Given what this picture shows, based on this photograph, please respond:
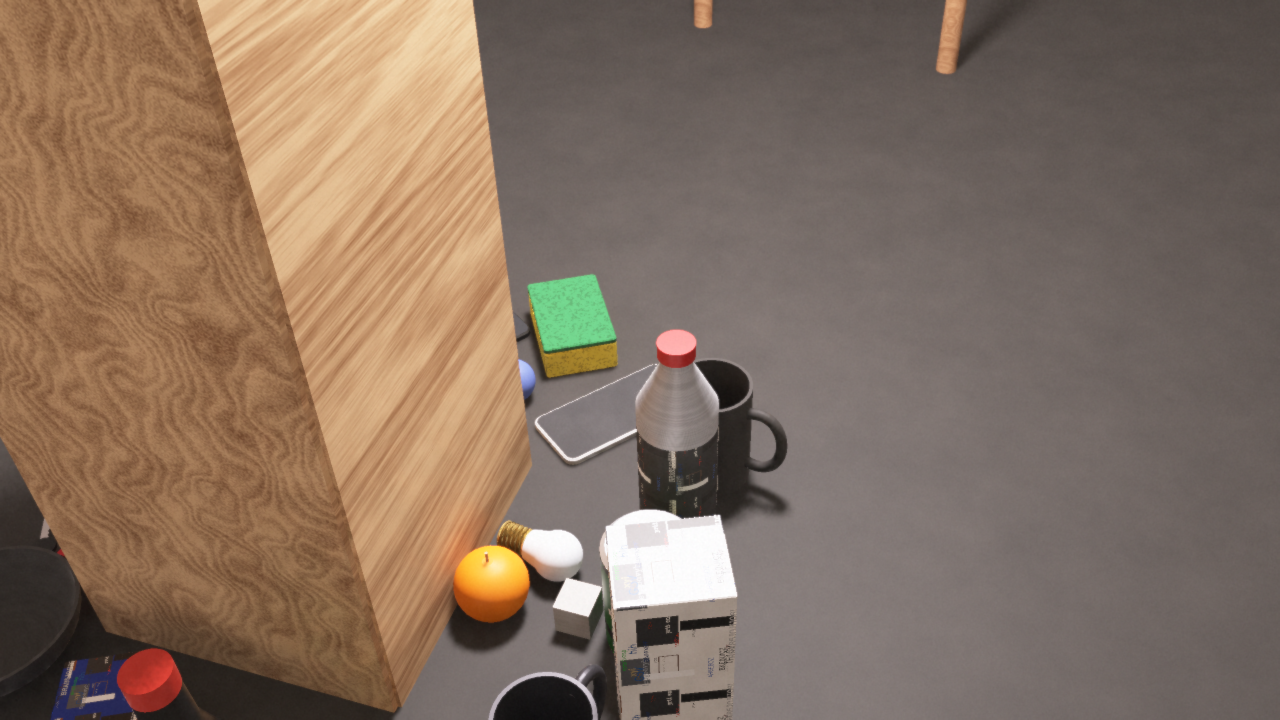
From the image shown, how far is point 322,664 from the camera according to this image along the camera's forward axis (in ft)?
2.845

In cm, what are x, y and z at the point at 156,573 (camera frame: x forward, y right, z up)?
(85.7, -35.8, -15.8)

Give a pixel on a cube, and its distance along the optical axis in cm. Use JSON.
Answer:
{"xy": [578, 608], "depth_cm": 91.3}

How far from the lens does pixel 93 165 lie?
0.599 meters

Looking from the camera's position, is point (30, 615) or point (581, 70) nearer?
point (30, 615)

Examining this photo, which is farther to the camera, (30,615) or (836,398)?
(836,398)

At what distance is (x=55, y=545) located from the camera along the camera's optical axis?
1.014 m

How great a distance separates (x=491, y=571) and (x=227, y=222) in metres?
0.407

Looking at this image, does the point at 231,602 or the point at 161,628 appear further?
the point at 161,628

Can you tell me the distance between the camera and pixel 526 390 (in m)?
1.121

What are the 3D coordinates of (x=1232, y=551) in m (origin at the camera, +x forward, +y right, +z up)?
(0.975, 0.499, -0.161)

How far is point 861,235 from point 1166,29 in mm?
740

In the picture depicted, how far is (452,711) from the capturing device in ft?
2.887

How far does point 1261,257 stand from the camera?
128.8 cm

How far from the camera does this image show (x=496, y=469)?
0.988 metres

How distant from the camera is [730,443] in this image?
99.9cm

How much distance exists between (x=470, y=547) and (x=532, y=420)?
191mm

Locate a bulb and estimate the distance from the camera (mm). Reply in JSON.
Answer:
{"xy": [543, 550], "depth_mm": 949}

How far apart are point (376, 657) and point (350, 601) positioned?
0.062m
